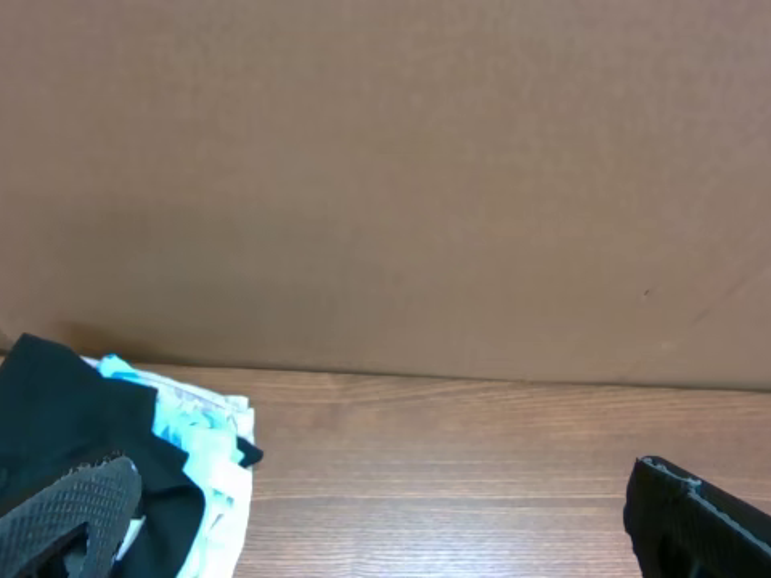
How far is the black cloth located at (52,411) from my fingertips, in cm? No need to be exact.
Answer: About 45cm.
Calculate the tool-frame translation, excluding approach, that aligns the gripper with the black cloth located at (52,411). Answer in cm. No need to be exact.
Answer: Left by 28cm / down by 21cm.
